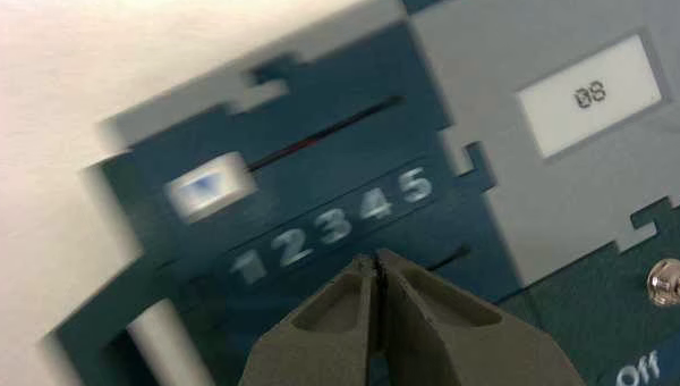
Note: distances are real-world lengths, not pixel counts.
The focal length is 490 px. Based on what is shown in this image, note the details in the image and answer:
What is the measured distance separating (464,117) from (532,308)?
70mm

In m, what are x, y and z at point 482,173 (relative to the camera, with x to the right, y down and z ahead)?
(0.047, -0.007, 0.163)

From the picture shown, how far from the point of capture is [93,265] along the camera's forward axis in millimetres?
235

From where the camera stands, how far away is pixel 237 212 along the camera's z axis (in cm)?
15.4

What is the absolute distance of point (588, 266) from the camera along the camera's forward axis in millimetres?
170

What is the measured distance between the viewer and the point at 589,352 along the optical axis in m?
0.173

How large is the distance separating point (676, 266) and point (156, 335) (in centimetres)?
22.4

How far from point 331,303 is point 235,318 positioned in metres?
0.067

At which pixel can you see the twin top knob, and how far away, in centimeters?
[210, 185], 14.0 centimeters

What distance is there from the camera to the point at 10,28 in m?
0.221

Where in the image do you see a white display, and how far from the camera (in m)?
[591, 94], 0.166 m

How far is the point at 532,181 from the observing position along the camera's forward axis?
0.166 metres

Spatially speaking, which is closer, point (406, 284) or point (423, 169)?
point (406, 284)

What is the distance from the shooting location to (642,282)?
173 millimetres

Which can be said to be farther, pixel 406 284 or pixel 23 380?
pixel 23 380

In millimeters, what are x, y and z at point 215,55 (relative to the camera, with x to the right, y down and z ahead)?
(-59, -66, 233)

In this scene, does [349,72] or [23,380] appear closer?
[349,72]

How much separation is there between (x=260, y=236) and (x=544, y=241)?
3.78 inches

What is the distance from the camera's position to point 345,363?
3.00 inches
